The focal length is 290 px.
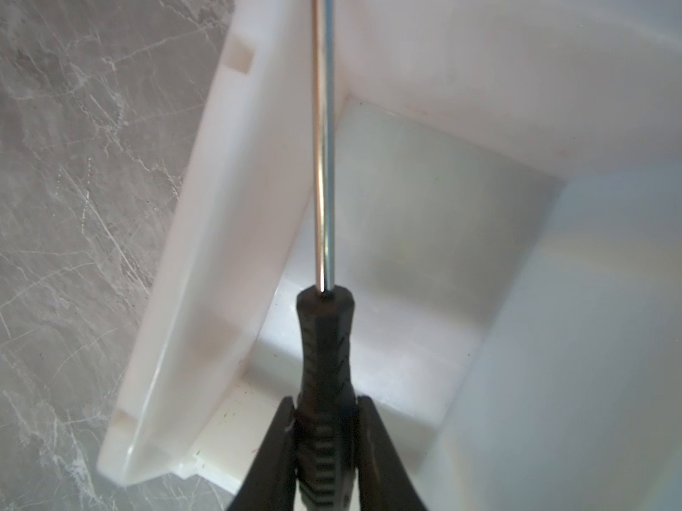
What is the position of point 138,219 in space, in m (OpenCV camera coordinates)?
(-0.116, -0.019, 0.158)

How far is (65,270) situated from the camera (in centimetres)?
16.9

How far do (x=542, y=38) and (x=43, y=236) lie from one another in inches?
9.96

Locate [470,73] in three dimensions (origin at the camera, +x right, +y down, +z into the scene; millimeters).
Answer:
(37, -49, 83)

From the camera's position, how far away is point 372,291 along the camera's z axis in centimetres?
14.0

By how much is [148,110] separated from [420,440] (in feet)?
0.70

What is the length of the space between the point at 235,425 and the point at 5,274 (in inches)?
7.27

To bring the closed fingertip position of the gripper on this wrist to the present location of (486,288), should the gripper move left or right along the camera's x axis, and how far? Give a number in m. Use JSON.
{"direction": "right", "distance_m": 0.069}

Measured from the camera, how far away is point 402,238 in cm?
13.5

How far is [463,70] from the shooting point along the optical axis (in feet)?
0.27

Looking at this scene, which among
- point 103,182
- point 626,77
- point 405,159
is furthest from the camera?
point 103,182

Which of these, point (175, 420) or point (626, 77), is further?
point (175, 420)

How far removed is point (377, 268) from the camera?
0.455 feet

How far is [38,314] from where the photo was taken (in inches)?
6.89

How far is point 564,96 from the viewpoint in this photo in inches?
3.04

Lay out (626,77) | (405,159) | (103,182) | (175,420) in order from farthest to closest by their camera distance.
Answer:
(103,182)
(405,159)
(175,420)
(626,77)

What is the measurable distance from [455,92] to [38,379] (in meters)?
0.28

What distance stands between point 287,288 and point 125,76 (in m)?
0.14

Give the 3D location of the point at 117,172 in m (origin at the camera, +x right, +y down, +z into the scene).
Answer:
(-0.127, -0.044, 0.157)

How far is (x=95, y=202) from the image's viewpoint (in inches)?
6.35

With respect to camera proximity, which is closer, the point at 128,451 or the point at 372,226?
the point at 128,451

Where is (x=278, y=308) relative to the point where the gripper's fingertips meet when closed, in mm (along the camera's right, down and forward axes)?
(-30, -24, 52)

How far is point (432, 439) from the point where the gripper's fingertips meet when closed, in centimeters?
7.5

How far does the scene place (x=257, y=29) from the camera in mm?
70

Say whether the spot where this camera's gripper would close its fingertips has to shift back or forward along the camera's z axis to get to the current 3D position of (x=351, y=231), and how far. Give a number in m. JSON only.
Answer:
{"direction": "forward", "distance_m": 0.043}

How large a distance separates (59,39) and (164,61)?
2.72 inches

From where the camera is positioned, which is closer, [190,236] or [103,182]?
[190,236]
